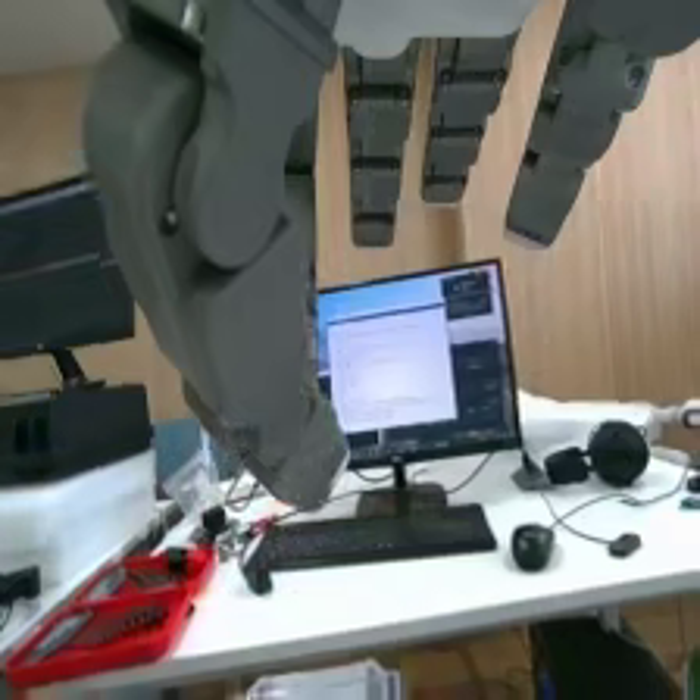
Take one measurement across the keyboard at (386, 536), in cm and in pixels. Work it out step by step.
True size ≈ 43.0 cm
Edges: (260, 549), (490, 527)
Size in the image = √((490 − 260)² + (549 − 527)²) = 231 px
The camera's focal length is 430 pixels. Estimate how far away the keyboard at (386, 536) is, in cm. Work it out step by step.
Depth = focal length × true size ÷ size in the image = 430 × 43.0 ÷ 231 = 80.0 cm
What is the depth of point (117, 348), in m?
2.661
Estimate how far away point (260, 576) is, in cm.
69.4
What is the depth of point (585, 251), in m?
2.526
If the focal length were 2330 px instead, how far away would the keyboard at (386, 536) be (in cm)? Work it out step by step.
Depth = focal length × true size ÷ size in the image = 2330 × 43.0 ÷ 231 = 433.7 cm
